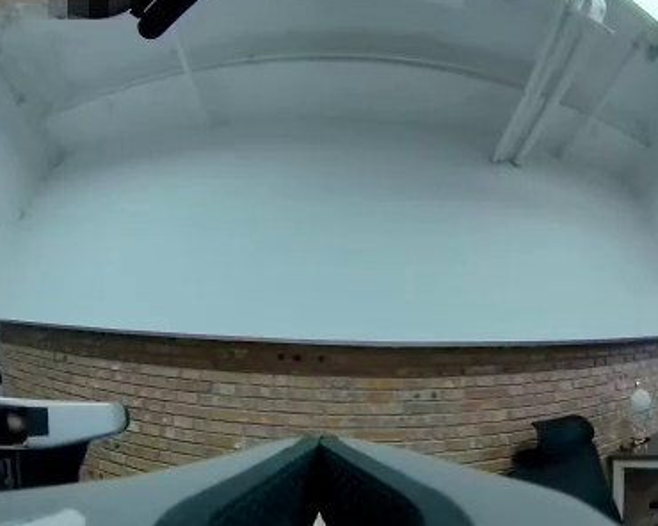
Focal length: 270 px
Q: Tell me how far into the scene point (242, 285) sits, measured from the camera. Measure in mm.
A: 1285 mm
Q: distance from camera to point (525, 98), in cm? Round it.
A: 145 cm
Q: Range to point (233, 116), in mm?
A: 2008 mm
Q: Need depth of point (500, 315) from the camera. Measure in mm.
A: 1233 mm
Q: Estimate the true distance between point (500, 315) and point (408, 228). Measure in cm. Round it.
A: 68 cm
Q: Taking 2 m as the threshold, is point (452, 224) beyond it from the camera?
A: No
